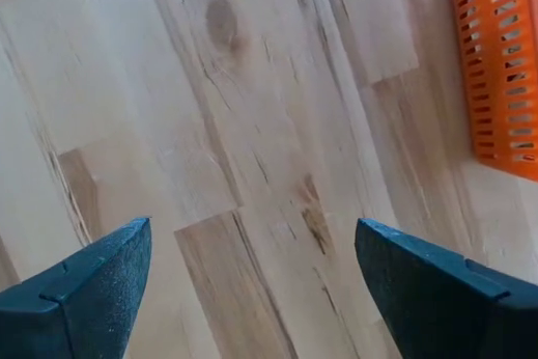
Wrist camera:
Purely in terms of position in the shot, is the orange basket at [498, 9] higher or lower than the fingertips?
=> The orange basket at [498, 9] is higher in the shot.
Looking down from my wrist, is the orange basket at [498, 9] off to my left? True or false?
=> False
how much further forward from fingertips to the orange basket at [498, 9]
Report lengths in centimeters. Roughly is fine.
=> 10 cm in the pointing direction.
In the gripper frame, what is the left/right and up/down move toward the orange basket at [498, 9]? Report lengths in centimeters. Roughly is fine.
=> You'd move 13 cm to the right and 7 cm up.
